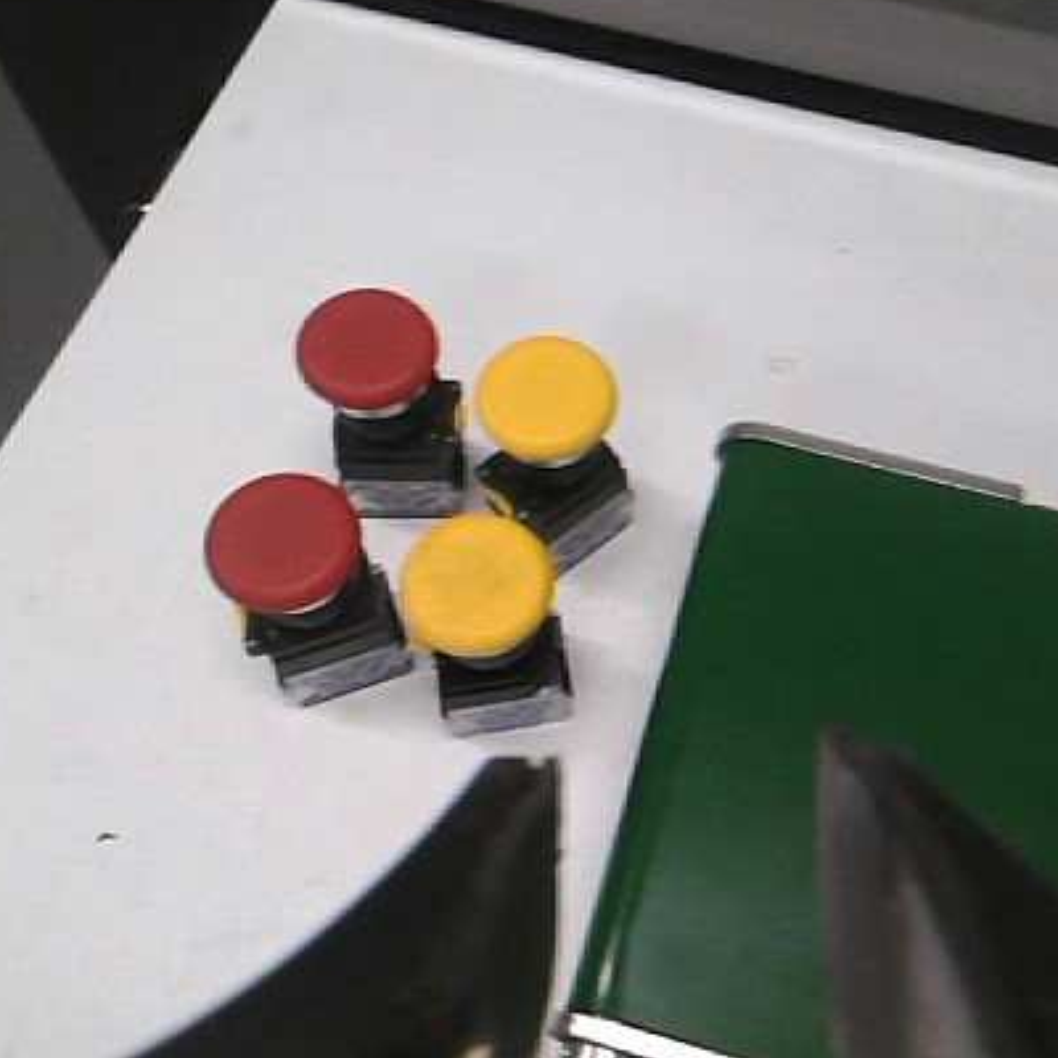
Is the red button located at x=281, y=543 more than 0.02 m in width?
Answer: Yes.
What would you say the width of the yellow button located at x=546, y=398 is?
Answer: 0.04 m.
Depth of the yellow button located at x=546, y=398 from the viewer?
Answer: 0.34 m.
